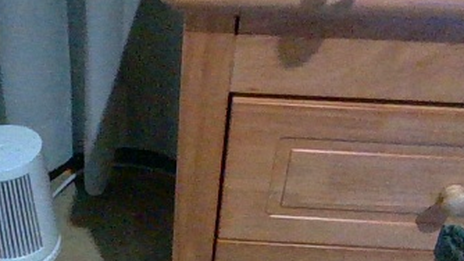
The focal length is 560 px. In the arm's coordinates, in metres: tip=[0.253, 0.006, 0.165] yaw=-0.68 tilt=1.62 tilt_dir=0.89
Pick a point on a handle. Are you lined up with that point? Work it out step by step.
Handle: at (454, 199)
Going straight down, the gripper lands: below the image
Offset right in the image ~ 0.227 m
Offset up in the image ~ 0.281 m
Image right, in the arm's axes = (cos(yaw), sin(yaw)) = (cos(-0.68), sin(-0.68)) = (0.778, -0.629)
Image up, in the arm's axes = (-sin(yaw), cos(yaw)) = (0.629, 0.778)
Move = offset right * image right + offset up * image up = 0.227 * (0.778, -0.629) + 0.281 * (0.629, 0.778) = (0.353, 0.076) m
New position = tip + move = (0.253, 0.006) + (0.353, 0.076) = (0.606, 0.082) m
Distance to move = sqrt(0.353**2 + 0.076**2) = 0.361 m
Lined up (within 0.02 m)? 0.361 >= 0.02, so no
